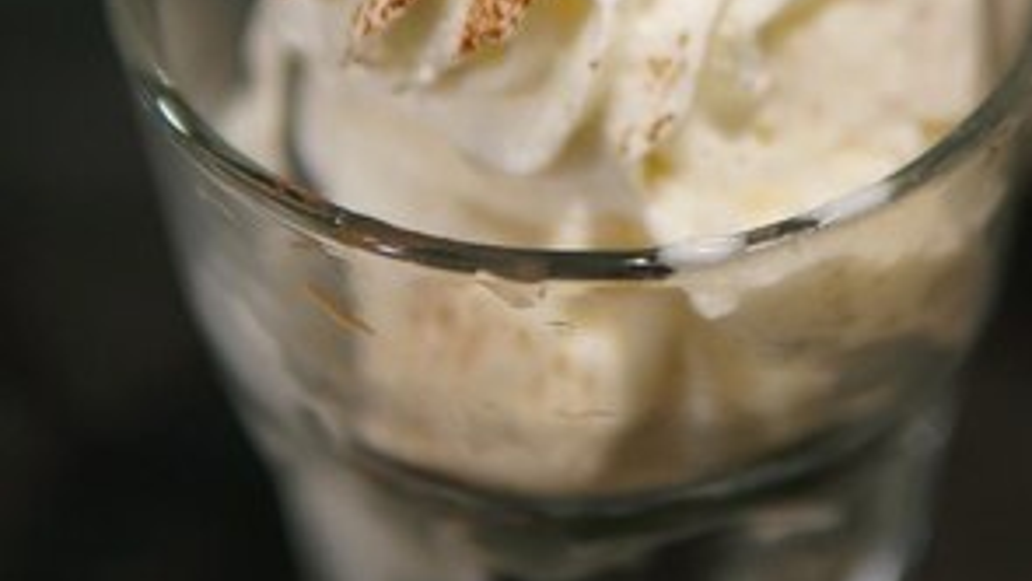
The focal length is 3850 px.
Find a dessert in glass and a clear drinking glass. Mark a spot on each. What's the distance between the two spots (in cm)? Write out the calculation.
Dessert in glass: at (578, 159), depth ≈ 33.8 cm
Clear drinking glass: at (589, 400), depth ≈ 33.5 cm
Gap across the image ≈ 2.1 cm
Depth gap = 33.8 − 33.5 = 0.3 cm
Straight-line distance = √(gap across the image² + depth gap²) = √(2.1² + 0.3²) = 2.1 cm
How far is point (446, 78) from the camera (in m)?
0.336
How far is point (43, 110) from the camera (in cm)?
44.1
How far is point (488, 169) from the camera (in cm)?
34.1
